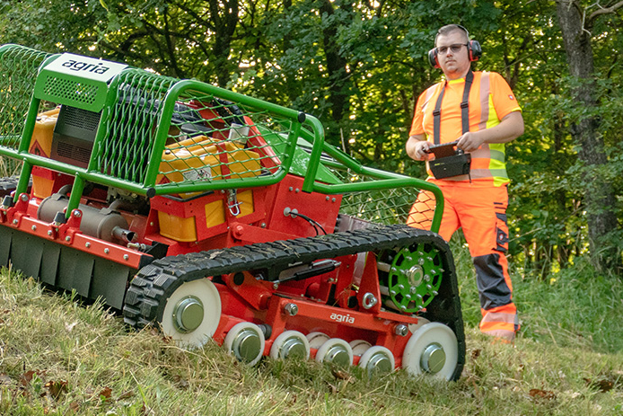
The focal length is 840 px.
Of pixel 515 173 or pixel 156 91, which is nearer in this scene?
pixel 156 91

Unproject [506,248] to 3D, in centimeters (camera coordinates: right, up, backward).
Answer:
(143, -30, -621)

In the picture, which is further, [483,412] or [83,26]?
[83,26]

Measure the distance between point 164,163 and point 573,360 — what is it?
10.8 feet

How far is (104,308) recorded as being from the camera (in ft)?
13.4

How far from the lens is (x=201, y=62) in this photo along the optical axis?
15.0 meters

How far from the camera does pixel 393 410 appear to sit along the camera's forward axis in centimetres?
385

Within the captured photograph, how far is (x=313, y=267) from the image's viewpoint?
446 centimetres

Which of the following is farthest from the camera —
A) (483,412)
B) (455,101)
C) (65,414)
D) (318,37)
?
(318,37)

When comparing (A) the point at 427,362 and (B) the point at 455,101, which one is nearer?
(A) the point at 427,362

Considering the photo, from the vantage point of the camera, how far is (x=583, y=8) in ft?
34.8

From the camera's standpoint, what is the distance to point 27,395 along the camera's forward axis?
9.52 feet

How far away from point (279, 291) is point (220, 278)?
0.47 metres

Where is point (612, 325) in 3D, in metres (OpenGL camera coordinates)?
(2.85, -1.11, -8.02)

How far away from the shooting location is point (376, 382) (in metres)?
4.34

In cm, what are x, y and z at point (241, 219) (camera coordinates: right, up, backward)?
(-37, -6, -445)

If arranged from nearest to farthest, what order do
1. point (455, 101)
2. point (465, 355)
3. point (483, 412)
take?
1. point (483, 412)
2. point (465, 355)
3. point (455, 101)

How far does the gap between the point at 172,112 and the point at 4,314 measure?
1185 millimetres

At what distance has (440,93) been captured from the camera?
6.46m

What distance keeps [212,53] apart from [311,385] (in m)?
11.3

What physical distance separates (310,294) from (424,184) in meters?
1.00

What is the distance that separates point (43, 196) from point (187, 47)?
10.6 metres

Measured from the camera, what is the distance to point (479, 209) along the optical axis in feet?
20.2
